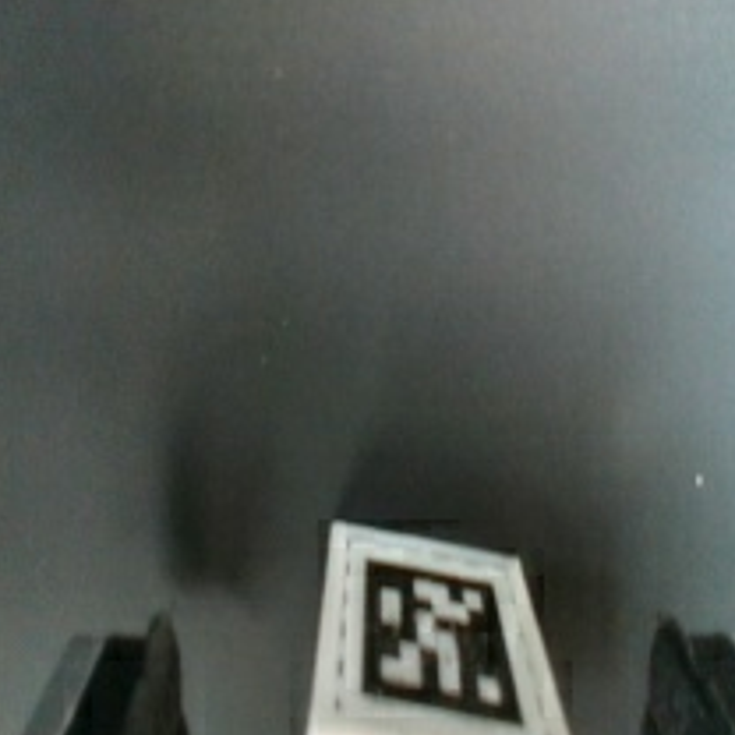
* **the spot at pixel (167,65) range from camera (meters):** 0.08
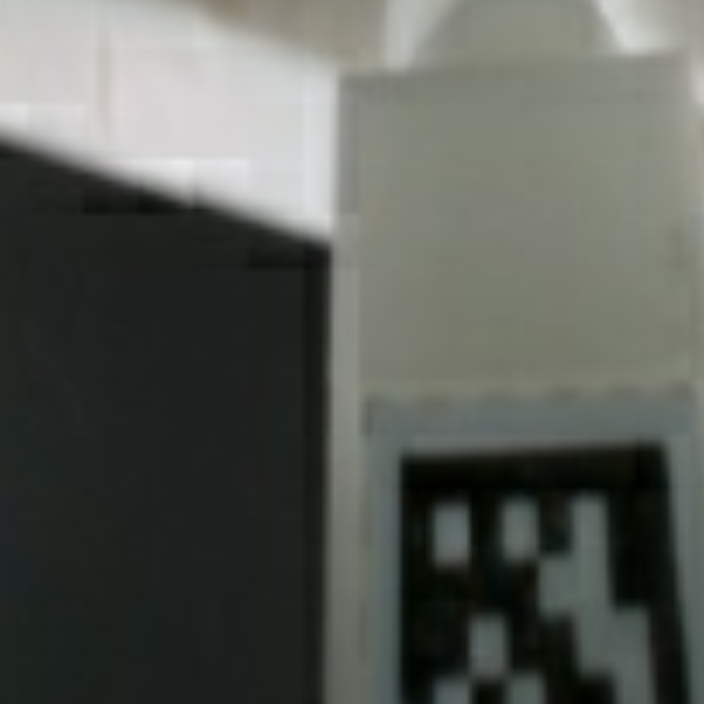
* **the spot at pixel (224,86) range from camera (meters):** 0.19
